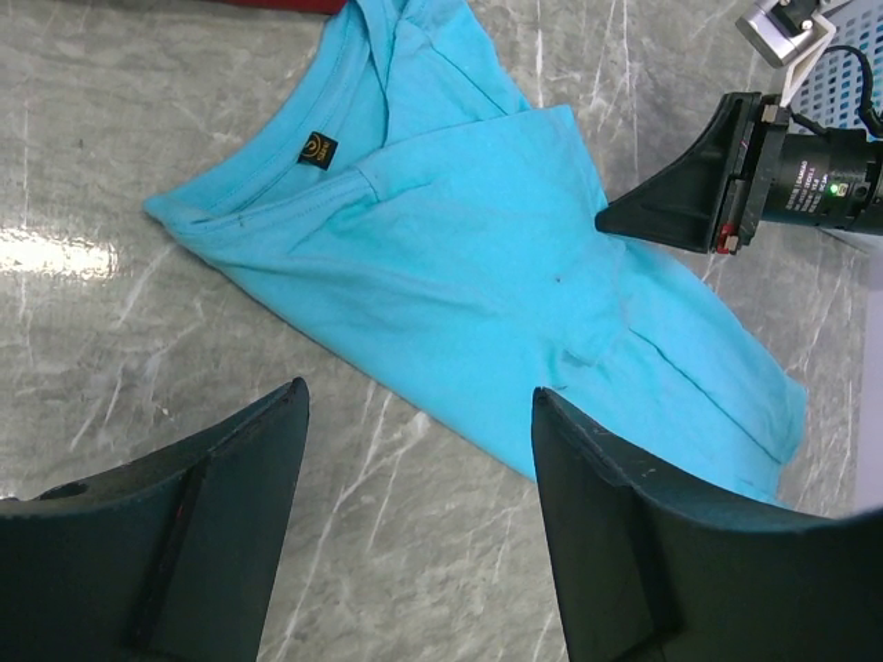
The estimated depth of the cloth at <443, 258> from the camera is 0.325 m.
The lateral offset of the cloth at <443, 258> from the gripper fingertips is 0.006 m to the right.
